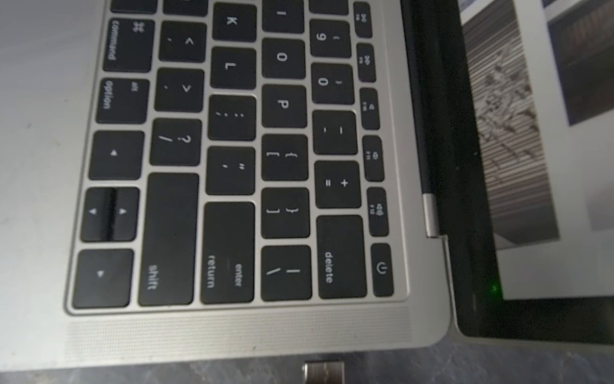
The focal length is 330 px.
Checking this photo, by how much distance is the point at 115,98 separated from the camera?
0.115 metres

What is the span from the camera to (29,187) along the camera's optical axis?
0.345 feet

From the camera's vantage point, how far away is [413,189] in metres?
0.117

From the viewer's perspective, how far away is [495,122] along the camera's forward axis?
101mm

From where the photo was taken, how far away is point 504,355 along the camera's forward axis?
113mm

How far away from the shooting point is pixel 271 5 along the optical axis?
0.435ft

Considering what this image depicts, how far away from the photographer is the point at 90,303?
0.098 metres

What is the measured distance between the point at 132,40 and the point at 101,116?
2.9 cm

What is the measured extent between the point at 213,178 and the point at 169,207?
16 millimetres

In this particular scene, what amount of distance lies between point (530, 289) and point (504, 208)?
0.022m

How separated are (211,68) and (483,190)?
10.0 cm

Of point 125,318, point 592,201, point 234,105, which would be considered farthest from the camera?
point 234,105

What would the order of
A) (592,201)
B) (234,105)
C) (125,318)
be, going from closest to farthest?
(592,201) → (125,318) → (234,105)

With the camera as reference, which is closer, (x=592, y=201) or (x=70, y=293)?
(x=592, y=201)

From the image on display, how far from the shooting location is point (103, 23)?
12.4cm

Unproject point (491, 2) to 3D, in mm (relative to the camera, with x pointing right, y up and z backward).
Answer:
(59, 55, -108)

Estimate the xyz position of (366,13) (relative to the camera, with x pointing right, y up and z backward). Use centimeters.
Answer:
(2.4, 6.5, -13.6)

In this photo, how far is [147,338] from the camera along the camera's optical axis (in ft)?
0.318

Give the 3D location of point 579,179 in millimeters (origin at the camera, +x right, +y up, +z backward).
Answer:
(67, 3, -79)

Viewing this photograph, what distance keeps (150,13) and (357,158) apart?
0.089 meters

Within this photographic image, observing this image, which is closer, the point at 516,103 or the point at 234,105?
the point at 516,103

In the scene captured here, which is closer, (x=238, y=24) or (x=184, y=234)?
(x=184, y=234)
